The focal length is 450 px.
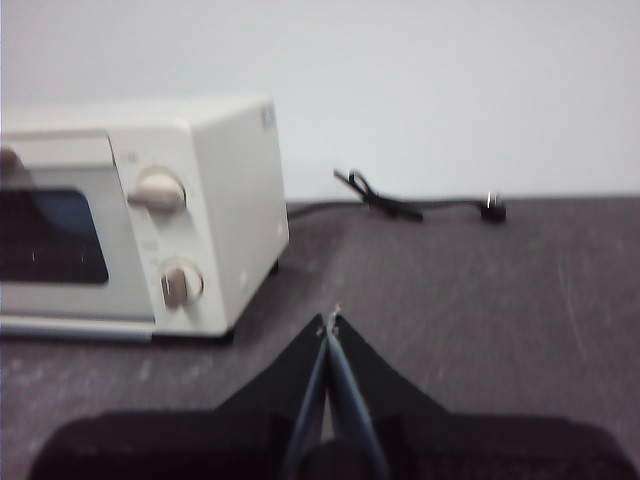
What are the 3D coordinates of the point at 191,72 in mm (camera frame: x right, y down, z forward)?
(-223, -271, 739)

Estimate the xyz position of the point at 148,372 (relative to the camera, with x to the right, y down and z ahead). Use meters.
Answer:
(-0.151, 0.113, 0.381)

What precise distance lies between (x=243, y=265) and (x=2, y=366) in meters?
0.231

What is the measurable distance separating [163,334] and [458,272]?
323mm

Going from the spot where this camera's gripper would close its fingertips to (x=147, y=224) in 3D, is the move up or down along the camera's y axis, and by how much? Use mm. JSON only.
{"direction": "up", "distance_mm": 37}

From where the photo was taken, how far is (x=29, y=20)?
0.740 metres

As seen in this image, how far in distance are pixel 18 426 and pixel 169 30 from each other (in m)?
0.606

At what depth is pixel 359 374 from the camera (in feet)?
0.305

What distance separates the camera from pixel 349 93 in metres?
0.720

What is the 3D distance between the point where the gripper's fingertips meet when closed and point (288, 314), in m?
0.327

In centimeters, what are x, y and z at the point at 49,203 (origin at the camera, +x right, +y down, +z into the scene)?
(-22.1, -2.8, 36.0)

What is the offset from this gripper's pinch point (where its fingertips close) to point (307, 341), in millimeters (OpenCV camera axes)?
(-5, -1, -25)

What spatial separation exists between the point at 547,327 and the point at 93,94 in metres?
0.777

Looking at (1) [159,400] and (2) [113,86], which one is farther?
(2) [113,86]

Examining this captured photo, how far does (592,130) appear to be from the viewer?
699mm

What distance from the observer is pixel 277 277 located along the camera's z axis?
0.534m

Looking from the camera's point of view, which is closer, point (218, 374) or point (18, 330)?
point (218, 374)

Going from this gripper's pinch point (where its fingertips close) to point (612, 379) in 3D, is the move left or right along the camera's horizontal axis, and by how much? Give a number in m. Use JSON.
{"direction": "right", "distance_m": 0.214}

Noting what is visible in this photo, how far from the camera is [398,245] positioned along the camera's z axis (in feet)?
1.967

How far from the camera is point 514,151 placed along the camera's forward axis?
2.383ft

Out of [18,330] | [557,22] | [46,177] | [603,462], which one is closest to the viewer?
[603,462]

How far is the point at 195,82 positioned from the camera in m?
0.744

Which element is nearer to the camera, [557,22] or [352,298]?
[352,298]

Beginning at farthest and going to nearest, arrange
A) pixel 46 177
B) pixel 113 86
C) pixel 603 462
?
1. pixel 113 86
2. pixel 46 177
3. pixel 603 462

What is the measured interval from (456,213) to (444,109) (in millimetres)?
166

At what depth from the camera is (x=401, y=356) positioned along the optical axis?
38.1 cm

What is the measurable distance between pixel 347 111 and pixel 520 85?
265 millimetres
